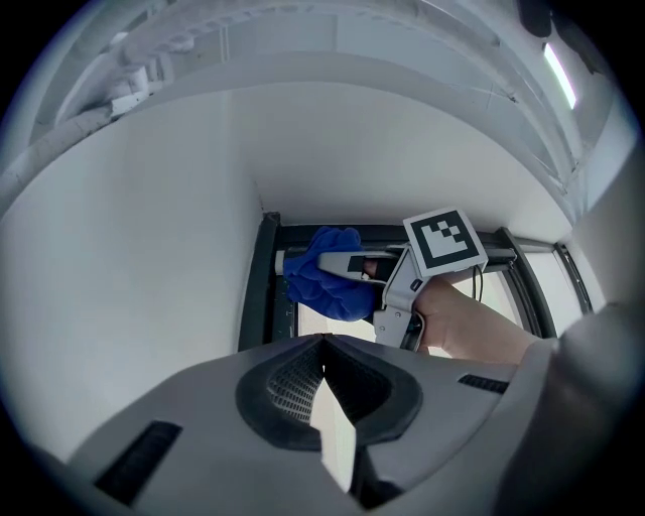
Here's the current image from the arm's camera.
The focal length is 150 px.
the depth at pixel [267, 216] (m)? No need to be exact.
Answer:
0.33m, roughly.
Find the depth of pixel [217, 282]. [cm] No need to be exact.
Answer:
I'd estimate 16cm.
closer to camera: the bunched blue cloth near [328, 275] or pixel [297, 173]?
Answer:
The bunched blue cloth near [328, 275], it seems.
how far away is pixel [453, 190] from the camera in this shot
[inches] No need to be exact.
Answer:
Close to 12in.
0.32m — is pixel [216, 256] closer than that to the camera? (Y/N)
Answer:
Y
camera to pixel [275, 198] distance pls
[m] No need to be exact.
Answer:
Roughly 0.31m.
